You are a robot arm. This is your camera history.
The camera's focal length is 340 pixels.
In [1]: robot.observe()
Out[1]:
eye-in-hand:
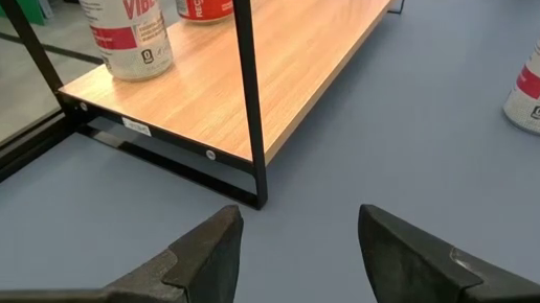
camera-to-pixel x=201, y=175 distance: 26.8 cm.
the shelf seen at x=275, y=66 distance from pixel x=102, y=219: 18.0 cm.
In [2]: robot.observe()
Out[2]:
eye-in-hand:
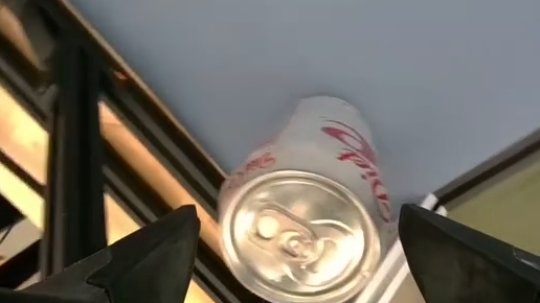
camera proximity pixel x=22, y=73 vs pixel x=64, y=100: Pixel x=64, y=100.
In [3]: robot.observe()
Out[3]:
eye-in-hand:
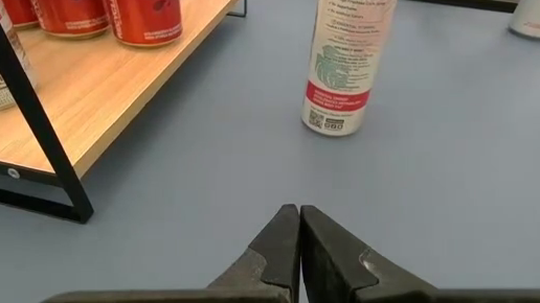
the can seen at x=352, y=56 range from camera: 25.7 cm.
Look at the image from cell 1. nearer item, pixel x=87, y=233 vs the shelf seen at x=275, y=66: Pixel x=87, y=233.
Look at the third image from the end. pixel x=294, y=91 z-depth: 25.9 cm.
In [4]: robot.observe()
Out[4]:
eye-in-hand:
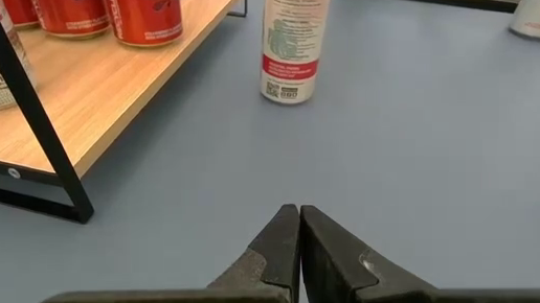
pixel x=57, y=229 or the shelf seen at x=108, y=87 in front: Pixel x=57, y=229.
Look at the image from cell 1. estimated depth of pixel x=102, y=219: 24.0 cm.
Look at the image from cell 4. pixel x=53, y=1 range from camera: 30.0 cm.
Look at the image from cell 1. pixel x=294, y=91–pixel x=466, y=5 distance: 41.6 cm.
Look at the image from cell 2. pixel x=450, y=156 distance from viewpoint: 21.4 cm.
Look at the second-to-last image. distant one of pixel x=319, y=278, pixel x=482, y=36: Pixel x=482, y=36.
